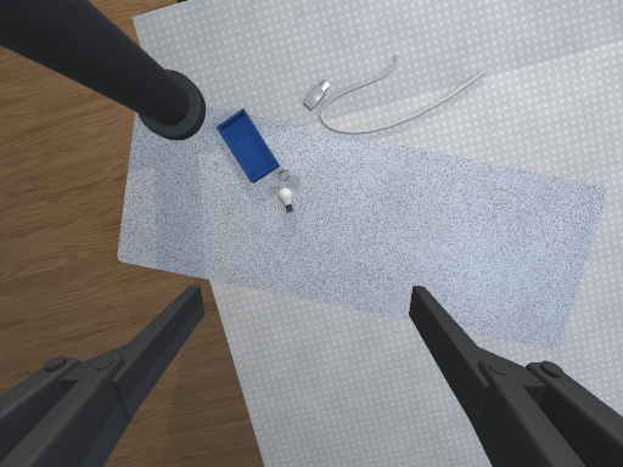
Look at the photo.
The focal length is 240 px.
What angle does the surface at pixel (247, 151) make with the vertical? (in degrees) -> 90
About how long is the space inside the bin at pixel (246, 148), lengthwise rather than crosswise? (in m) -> 0.084
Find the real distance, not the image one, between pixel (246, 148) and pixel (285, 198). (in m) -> 0.095
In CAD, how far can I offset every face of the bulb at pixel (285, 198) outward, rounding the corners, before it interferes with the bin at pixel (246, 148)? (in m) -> 0.031
